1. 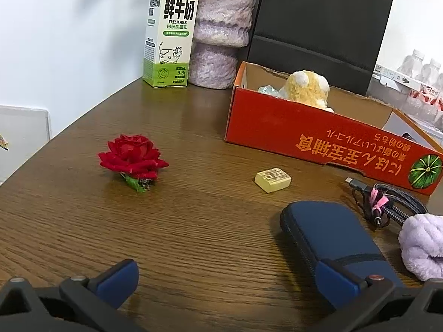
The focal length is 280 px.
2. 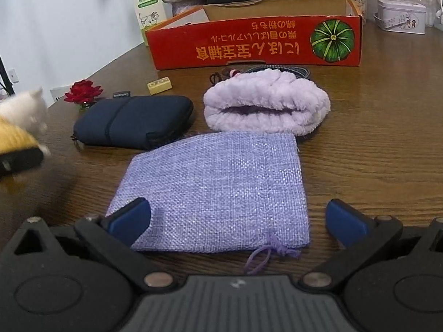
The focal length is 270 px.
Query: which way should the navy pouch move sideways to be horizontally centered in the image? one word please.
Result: right
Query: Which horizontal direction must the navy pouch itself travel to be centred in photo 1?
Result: left
